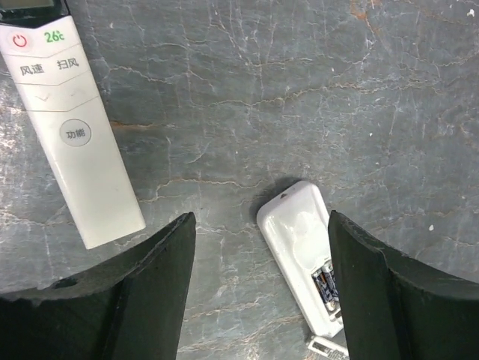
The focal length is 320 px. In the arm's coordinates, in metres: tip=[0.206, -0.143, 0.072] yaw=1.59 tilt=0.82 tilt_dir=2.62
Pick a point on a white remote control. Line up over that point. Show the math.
White remote control: pixel (31, 25)
Spot straight below the gripper: (214, 193)
Error right in the picture ≈ -0.082 m
Error up in the picture ≈ 0.084 m
Picture right, in the arm's axes = (cos(yaw), sin(yaw)) = (cos(1.59), sin(1.59)) = (-0.019, 1.000)
Picture up, in the arm's axes = (-sin(yaw), cos(yaw)) = (-1.000, -0.019)
Move = error right × picture right + error up × picture up = -0.082 × (-0.019, 1.000) + 0.084 × (-1.000, -0.019) = (-0.082, -0.084) m
Target = tip + move = (0.206, -0.143) + (-0.082, -0.084) = (0.124, -0.227) m
Length of the move = √((-0.082)² + (-0.084)²) = 0.117 m
Lined up already (within 0.02 m)? 0.117 ≥ 0.02, so no
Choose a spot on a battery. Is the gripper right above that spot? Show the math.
Battery: pixel (318, 275)
Spot straight below the gripper: (214, 193)
Error right in the picture ≈ 0.071 m
Error up in the picture ≈ -0.065 m
Picture right, in the arm's axes = (cos(yaw), sin(yaw)) = (cos(1.59), sin(1.59)) = (-0.019, 1.000)
Picture up, in the arm's axes = (-sin(yaw), cos(yaw)) = (-1.000, -0.019)
Move = error right × picture right + error up × picture up = 0.071 × (-0.019, 1.000) + (-0.065) × (-1.000, -0.019) = (0.064, 0.072) m
Target = tip + move = (0.206, -0.143) + (0.064, 0.072) = (0.270, -0.071) m
Length of the move = √(0.064² + 0.072²) = 0.096 m
Lined up (within 0.02 m)? 0.096 ≥ 0.02, so no
